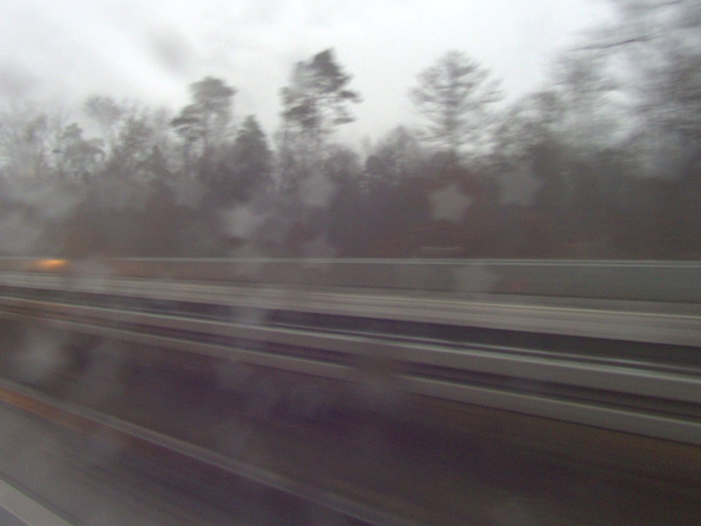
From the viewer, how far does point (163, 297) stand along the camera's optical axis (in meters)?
6.05

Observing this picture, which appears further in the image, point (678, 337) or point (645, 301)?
point (678, 337)

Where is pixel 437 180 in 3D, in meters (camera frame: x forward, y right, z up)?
(31.83, 4.69, 4.44)

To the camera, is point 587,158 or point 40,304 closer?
point 40,304

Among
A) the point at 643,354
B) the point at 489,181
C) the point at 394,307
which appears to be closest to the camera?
the point at 643,354

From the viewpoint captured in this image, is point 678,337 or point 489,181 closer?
point 678,337

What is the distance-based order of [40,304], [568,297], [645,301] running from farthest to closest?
[40,304] > [568,297] > [645,301]

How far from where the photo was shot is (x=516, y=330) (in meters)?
4.12

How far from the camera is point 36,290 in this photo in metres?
8.11

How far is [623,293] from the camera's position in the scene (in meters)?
3.15

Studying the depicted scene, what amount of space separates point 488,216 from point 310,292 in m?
27.3

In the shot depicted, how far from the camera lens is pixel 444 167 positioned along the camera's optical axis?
31791mm

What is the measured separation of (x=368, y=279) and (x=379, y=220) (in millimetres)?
408

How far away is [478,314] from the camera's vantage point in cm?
386

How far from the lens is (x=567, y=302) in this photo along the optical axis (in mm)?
3359

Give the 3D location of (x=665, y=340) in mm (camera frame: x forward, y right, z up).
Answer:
(3369, 1716, -411)

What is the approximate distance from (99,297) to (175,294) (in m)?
1.84

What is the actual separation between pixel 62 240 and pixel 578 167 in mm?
50232

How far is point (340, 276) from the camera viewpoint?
418 centimetres

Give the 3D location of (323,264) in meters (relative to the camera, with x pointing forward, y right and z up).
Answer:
(4.29, -0.21, -0.01)

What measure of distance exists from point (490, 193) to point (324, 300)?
93.4ft

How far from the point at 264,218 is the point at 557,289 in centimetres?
233

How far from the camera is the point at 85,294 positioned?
6992 mm
